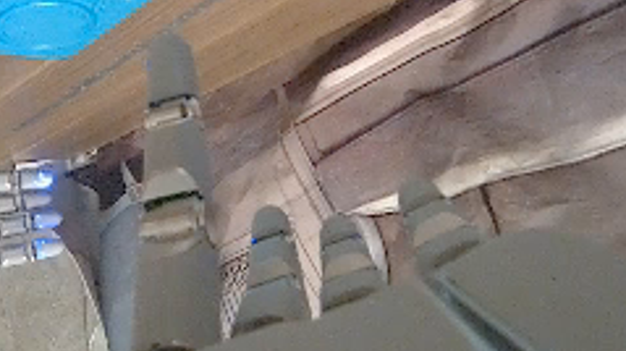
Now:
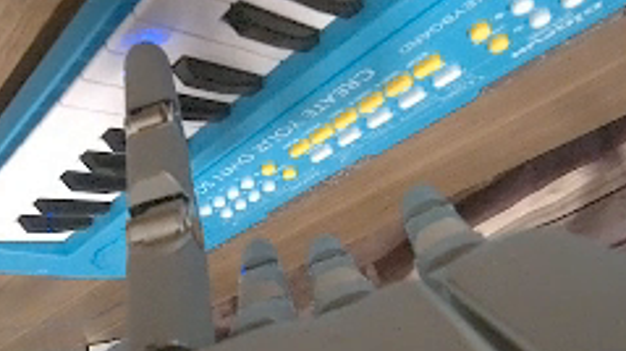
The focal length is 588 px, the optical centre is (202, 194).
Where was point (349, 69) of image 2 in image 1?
out of view
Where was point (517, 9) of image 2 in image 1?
out of view
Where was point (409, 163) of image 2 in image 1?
out of view
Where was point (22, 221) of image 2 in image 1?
out of view
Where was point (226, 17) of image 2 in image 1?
out of view
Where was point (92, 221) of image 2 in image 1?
out of view
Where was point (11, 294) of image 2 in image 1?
out of view
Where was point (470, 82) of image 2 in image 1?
out of view
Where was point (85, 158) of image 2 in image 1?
out of view
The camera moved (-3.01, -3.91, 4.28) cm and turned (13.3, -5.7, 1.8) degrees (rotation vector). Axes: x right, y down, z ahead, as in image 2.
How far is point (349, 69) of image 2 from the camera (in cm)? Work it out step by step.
Match in image 1: out of view, so can't triangulate
Depth by eye: about 20.9 cm
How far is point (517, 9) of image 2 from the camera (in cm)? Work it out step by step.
Match in image 1: out of view, so can't triangulate
Depth by eye: about 18.7 cm
